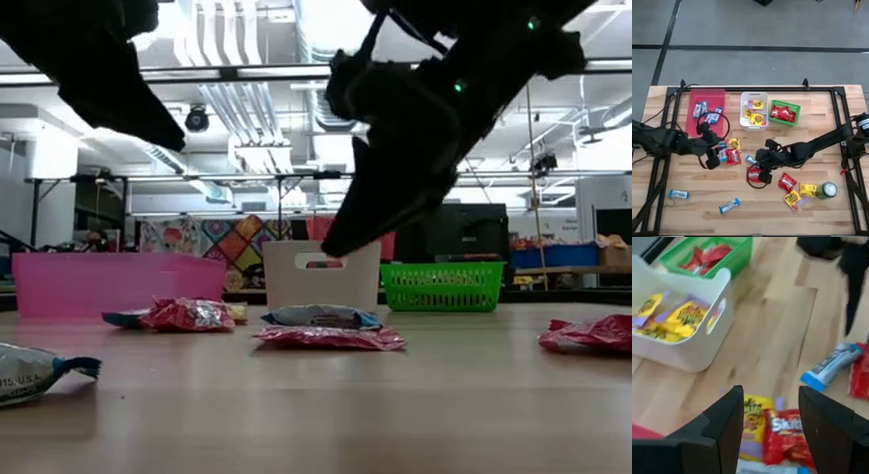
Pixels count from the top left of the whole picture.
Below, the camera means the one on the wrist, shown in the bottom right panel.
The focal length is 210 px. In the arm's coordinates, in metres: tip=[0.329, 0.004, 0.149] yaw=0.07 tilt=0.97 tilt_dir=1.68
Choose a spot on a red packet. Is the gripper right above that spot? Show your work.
Red packet: pixel (787, 434)
Where the gripper would land: (771, 451)
Error right in the picture ≈ 0.017 m
Error up in the picture ≈ 0.017 m
Picture right, in the arm's axes = (cos(yaw), sin(yaw)) = (cos(0.07), sin(0.07)) = (0.998, 0.070)
Picture up, in the arm's axes = (-sin(yaw), cos(yaw)) = (-0.070, 0.998)
Move = error right × picture right + error up × picture up = 0.017 × (0.998, 0.070) + 0.017 × (-0.070, 0.998) = (0.016, 0.018) m
Target = tip + move = (0.329, 0.004) + (0.016, 0.018) = (0.345, 0.022) m
Length of the move = √(0.016² + 0.018²) = 0.024 m
Lined up (within 0.02 m)? 0.024 ≥ 0.02, so no
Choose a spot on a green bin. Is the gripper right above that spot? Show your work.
Green bin: pixel (731, 256)
Where the gripper would land: (771, 451)
Error right in the picture ≈ -0.053 m
Error up in the picture ≈ 0.305 m
Picture right, in the arm's axes = (cos(yaw), sin(yaw)) = (cos(0.07), sin(0.07)) = (0.998, 0.070)
Picture up, in the arm's axes = (-sin(yaw), cos(yaw)) = (-0.070, 0.998)
Move = error right × picture right + error up × picture up = -0.053 × (0.998, 0.070) + 0.305 × (-0.070, 0.998) = (-0.074, 0.301) m
Target = tip + move = (0.329, 0.004) + (-0.074, 0.301) = (0.255, 0.305) m
Length of the move = √((-0.074)² + 0.301²) = 0.310 m
Lined up (within 0.02 m)? 0.310 ≥ 0.02, so no
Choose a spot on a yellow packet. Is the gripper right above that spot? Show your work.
Yellow packet: pixel (754, 414)
Where the gripper would land: (771, 451)
Error right in the picture ≈ -0.018 m
Error up in the picture ≈ 0.041 m
Picture right, in the arm's axes = (cos(yaw), sin(yaw)) = (cos(0.07), sin(0.07)) = (0.998, 0.070)
Picture up, in the arm's axes = (-sin(yaw), cos(yaw)) = (-0.070, 0.998)
Move = error right × picture right + error up × picture up = -0.018 × (0.998, 0.070) + 0.041 × (-0.070, 0.998) = (-0.021, 0.040) m
Target = tip + move = (0.329, 0.004) + (-0.021, 0.040) = (0.308, 0.044) m
Length of the move = √((-0.021)² + 0.040²) = 0.045 m
Lined up (within 0.02 m)? 0.045 ≥ 0.02, so no
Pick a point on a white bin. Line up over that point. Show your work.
White bin: pixel (638, 336)
Where the gripper would land: (771, 451)
Error right in the picture ≈ -0.144 m
Error up in the picture ≈ 0.112 m
Picture right, in the arm's axes = (cos(yaw), sin(yaw)) = (cos(0.07), sin(0.07)) = (0.998, 0.070)
Picture up, in the arm's axes = (-sin(yaw), cos(yaw)) = (-0.070, 0.998)
Move = error right × picture right + error up × picture up = -0.144 × (0.998, 0.070) + 0.112 × (-0.070, 0.998) = (-0.152, 0.102) m
Target = tip + move = (0.329, 0.004) + (-0.152, 0.102) = (0.177, 0.106) m
Length of the move = √((-0.152)² + 0.102²) = 0.183 m
Lined up before moving (within 0.02 m)? 0.183 ≥ 0.02, so no
